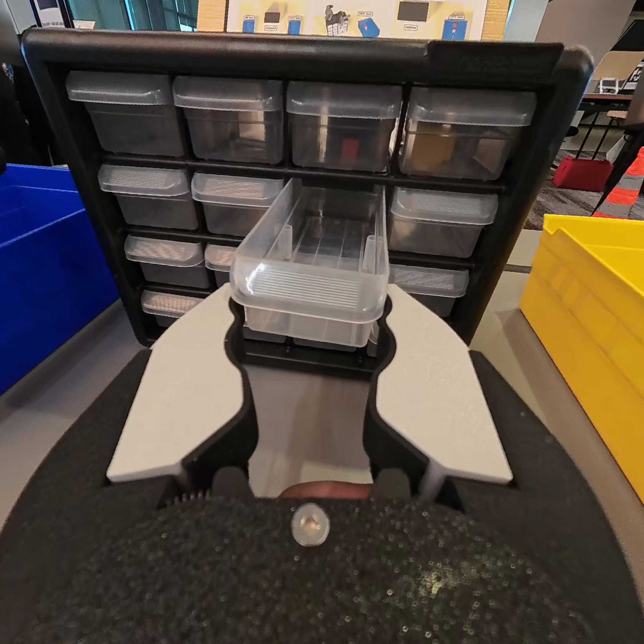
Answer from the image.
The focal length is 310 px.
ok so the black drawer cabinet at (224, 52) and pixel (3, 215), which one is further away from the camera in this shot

pixel (3, 215)

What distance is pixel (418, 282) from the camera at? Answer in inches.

7.8

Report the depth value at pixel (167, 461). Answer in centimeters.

6.2

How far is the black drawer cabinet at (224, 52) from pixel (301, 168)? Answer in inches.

2.4

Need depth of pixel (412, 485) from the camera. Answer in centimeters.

7.0

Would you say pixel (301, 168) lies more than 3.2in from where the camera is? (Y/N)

Y

